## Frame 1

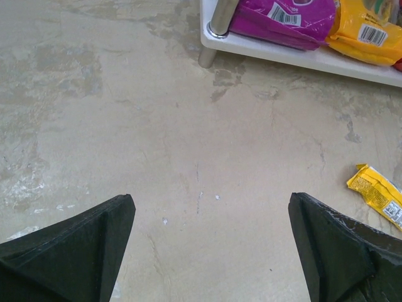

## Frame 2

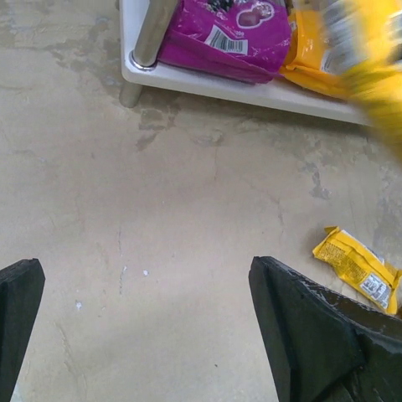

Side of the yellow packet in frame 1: right.
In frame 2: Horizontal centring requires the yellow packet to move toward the left.
